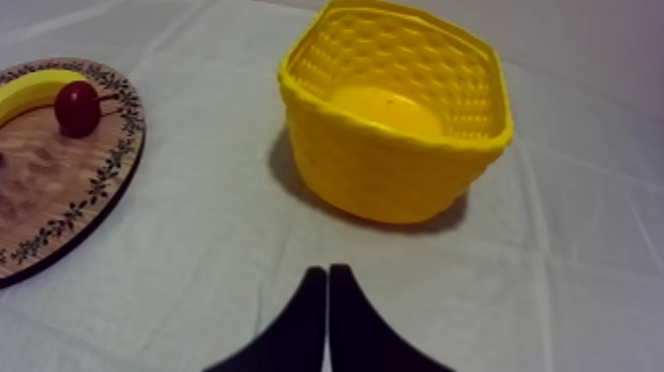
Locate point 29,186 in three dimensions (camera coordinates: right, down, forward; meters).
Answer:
(-0.266, 0.000, 0.296)

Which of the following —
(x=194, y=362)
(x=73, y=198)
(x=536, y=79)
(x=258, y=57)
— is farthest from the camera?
(x=536, y=79)

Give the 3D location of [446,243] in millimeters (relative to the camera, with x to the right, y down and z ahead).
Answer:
(96, 49, 340)

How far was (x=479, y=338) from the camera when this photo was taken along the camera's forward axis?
0.927ft

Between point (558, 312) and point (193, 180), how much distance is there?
332 millimetres

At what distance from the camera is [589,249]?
365 mm

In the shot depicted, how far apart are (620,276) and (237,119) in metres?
0.424

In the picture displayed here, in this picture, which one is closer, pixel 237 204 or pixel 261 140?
pixel 237 204

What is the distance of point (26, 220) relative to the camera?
27.1cm

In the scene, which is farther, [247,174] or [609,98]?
[609,98]

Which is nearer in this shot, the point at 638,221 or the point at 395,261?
the point at 395,261

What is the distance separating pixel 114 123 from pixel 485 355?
0.377 metres

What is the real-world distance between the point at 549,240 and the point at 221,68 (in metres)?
0.400

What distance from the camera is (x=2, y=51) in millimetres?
420

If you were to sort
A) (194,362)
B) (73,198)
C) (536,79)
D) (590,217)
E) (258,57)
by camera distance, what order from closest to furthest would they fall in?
(194,362) < (73,198) < (590,217) < (258,57) < (536,79)

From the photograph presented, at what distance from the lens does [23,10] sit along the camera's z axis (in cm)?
49.9

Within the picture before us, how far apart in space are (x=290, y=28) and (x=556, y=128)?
1.287ft

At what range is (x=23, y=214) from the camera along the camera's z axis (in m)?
0.274

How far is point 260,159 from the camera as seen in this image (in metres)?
0.369

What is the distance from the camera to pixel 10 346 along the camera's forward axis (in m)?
0.207

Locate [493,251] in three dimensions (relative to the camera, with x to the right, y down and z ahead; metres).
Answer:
(0.141, 0.057, 0.342)

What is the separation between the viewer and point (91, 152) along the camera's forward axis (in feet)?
1.083

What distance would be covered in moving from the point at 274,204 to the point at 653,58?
71.0 cm
